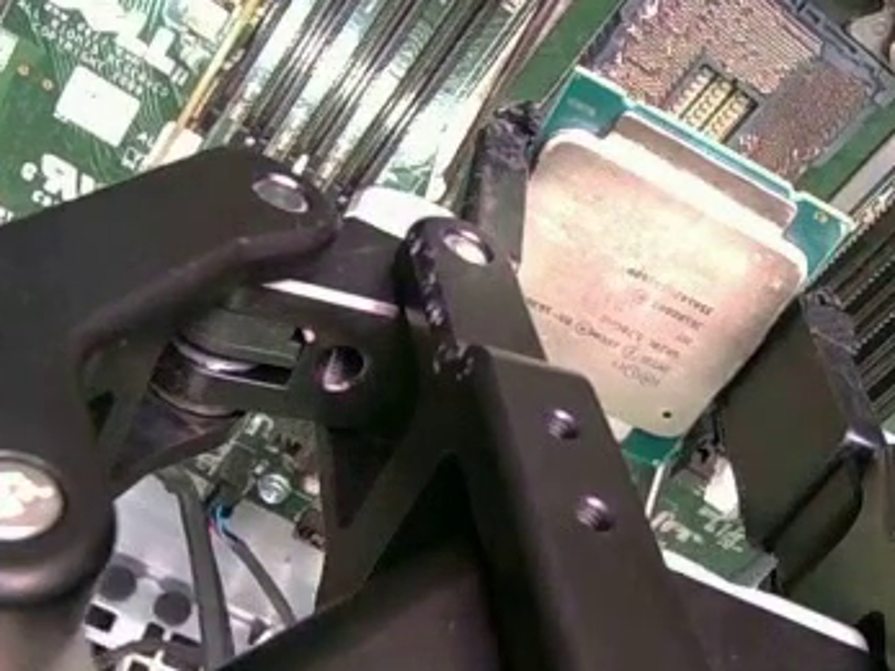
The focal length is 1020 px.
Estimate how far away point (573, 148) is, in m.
0.138
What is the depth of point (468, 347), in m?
0.094
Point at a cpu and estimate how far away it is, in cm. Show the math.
Location: (658, 287)
Endpoints: (527, 195), (762, 340)
Span in the image = sqrt((762 - 527)**2 + (340 - 195)**2) = 276 px
Actual span ~ 4.1 cm
Depth = focal length * actual span / span in the image = 1020 * 4.1 / 276 = 15.2 cm
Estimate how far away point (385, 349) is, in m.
0.108
